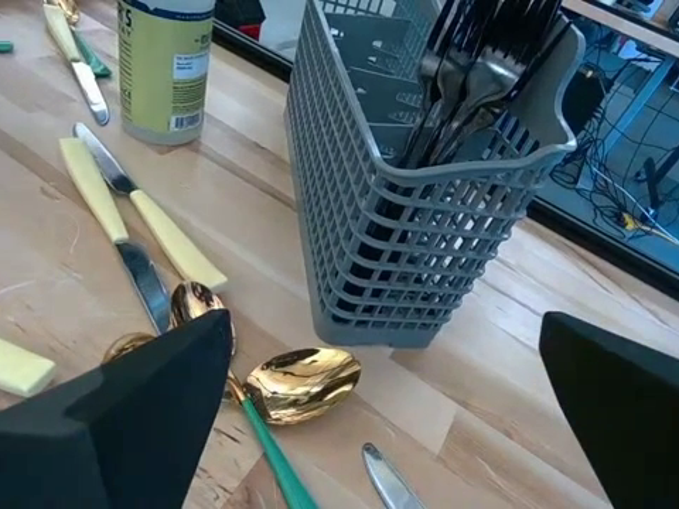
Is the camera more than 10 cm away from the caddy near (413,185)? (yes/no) Yes.
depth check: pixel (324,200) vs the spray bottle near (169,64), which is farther spray bottle near (169,64)
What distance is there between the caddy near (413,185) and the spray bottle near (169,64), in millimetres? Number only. 240
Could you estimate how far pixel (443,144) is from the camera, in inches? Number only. 10.3
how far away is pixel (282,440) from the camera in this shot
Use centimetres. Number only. 24.1
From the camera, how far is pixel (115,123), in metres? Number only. 0.400
